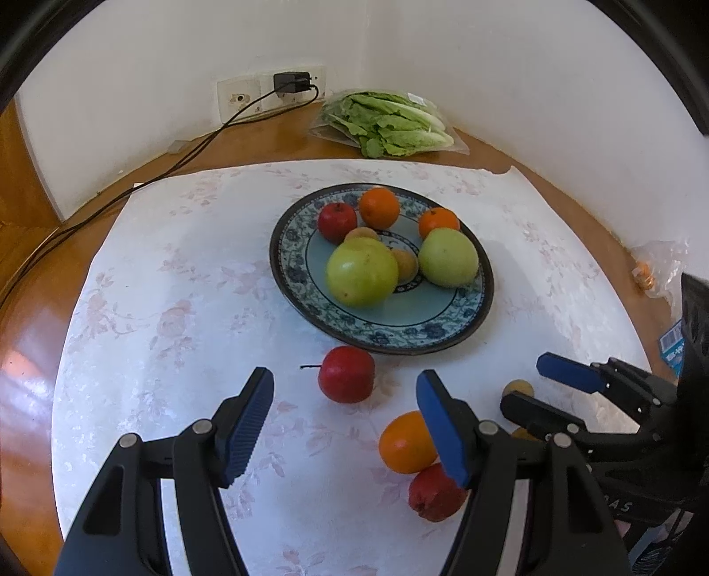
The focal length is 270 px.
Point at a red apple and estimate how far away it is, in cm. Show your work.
Pixel: (347, 375)
Edge pixels: (342, 403), (350, 346)
Size in pixels = sqrt((350 - 342)^2 + (403 - 346)^2) = 58 px
Physical size: about 3.1 cm
Depth = focal length * physical size / size in pixels = 270 * 3.1 / 58 = 14.4 cm
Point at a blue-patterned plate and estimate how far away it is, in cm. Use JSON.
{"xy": [443, 337], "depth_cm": 16.7}
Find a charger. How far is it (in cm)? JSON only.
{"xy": [290, 82], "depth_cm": 35.7}
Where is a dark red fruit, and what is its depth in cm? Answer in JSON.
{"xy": [432, 494], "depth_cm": 10.1}
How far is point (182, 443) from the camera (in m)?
0.062
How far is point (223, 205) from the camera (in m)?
0.245
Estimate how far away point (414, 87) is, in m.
0.494
